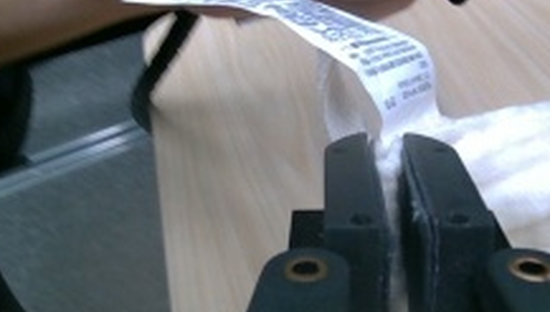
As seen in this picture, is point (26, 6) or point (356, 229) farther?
point (26, 6)

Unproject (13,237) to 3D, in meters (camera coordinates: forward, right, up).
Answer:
(1.222, -0.544, -0.170)

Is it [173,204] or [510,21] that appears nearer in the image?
[173,204]

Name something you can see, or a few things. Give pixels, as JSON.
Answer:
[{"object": "printed label", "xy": [307, 21]}]

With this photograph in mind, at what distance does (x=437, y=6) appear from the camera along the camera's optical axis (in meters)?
0.326

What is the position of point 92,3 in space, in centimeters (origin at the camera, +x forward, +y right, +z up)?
(22.0, -6.9, 5.9)

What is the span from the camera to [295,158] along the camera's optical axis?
0.887 feet

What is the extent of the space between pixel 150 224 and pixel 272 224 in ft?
3.088

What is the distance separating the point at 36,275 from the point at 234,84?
978mm

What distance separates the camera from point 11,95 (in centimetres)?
28.4

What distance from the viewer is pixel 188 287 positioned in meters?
0.239

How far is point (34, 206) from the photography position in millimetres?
1265

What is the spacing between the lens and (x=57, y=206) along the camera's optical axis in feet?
4.092

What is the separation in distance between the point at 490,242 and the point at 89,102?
1.475 m

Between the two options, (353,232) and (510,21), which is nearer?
(353,232)

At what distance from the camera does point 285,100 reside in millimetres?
299

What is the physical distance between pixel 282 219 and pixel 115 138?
116.2 centimetres

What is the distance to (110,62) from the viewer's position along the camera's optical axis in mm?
1554
